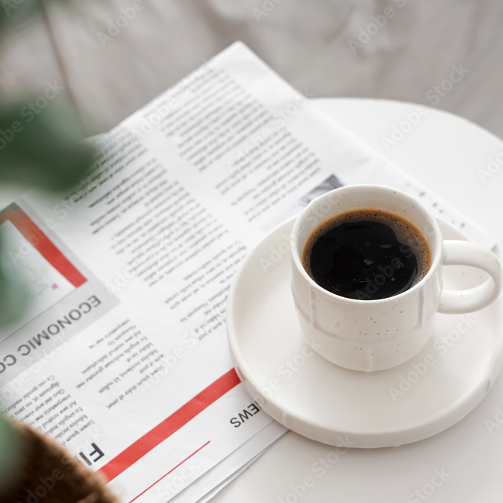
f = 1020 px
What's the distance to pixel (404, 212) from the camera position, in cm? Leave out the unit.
54.2
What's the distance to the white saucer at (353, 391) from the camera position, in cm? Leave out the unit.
56.6
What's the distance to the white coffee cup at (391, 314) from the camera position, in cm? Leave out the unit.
51.4
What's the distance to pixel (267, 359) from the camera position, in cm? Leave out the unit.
58.4
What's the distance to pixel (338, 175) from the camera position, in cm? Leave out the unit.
66.9
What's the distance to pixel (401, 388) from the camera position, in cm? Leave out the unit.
56.4
